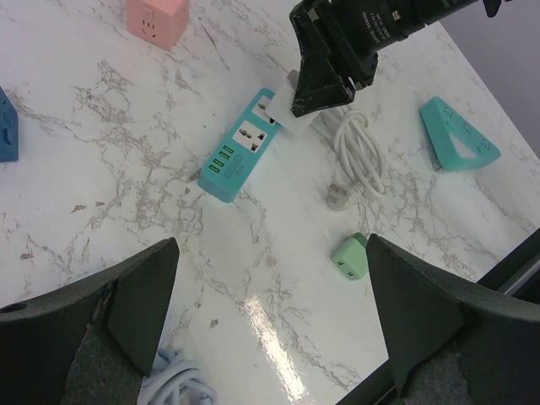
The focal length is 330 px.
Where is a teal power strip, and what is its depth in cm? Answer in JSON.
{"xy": [225, 172], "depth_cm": 37.5}
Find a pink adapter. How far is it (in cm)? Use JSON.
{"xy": [158, 21], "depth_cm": 40.4}
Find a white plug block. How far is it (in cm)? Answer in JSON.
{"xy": [280, 105], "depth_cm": 38.9}
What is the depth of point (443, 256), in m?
0.474
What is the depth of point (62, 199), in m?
0.337
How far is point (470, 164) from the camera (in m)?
0.514
